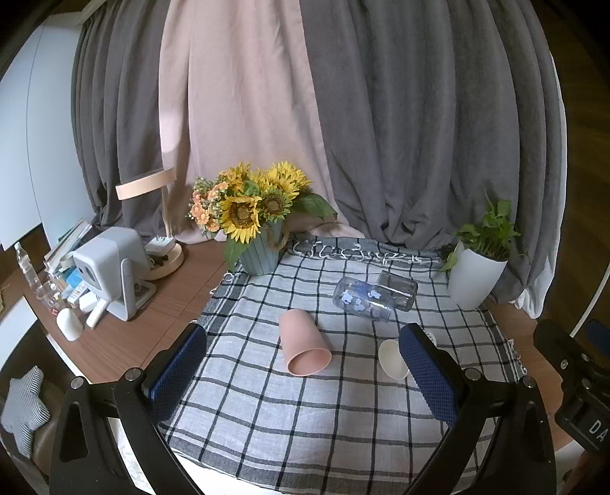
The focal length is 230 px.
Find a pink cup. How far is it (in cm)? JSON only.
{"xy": [303, 347], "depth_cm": 32.7}
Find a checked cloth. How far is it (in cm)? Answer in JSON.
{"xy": [305, 411], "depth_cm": 29.9}
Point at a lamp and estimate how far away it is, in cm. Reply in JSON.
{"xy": [147, 184], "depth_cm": 44.5}
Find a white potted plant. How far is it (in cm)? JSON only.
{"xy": [475, 274], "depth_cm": 41.7}
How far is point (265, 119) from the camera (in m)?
0.53
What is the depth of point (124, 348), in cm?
36.6
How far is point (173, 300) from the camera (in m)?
0.51
